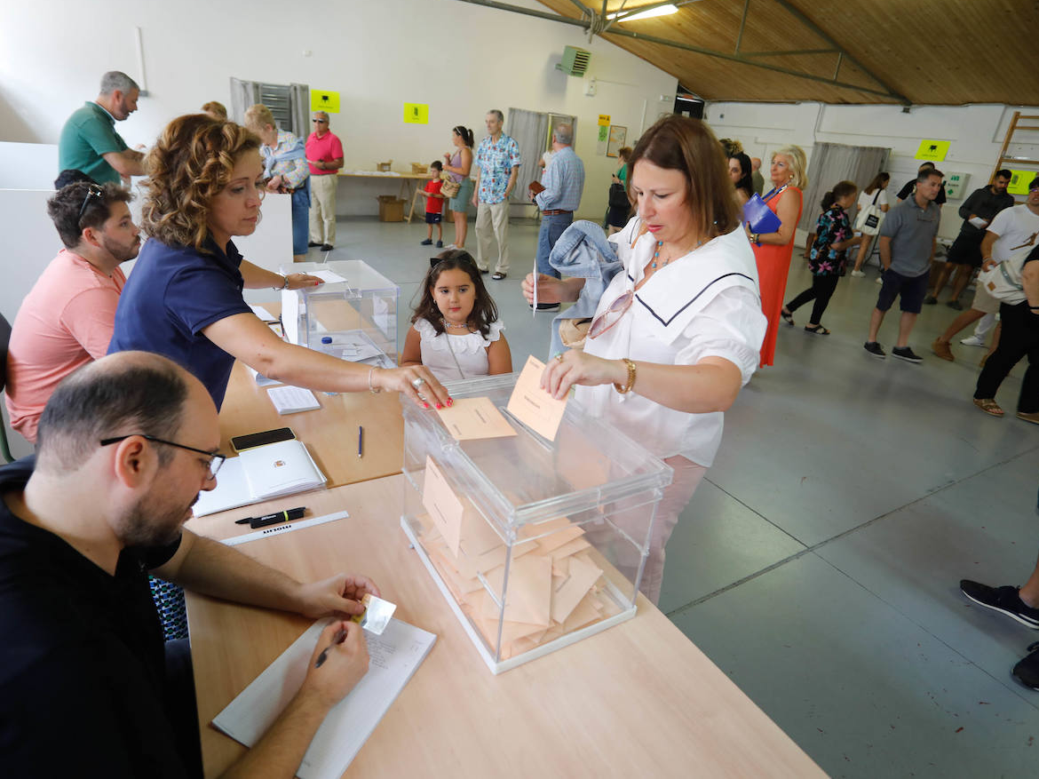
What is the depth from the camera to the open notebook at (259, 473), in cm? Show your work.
Opposite edges: (192, 508), (324, 476)
Actual size parallel to the image plane ≈ 34.8 cm
Size in the image = √((324 - 192)² + (508 - 476)²) = 136 px
Focal length ≈ 580 px
Depth = focal length · actual size / size in the image = 580 · 34.8 / 136 = 148.4 cm
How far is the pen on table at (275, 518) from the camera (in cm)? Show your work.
Opposite edges: (236, 523), (306, 509)
Actual size parallel to the image plane ≈ 16.3 cm
Size in the image = √((306 - 236)² + (523 - 509)²) = 71 px
Depth = focal length · actual size / size in the image = 580 · 16.3 / 71 = 133.2 cm
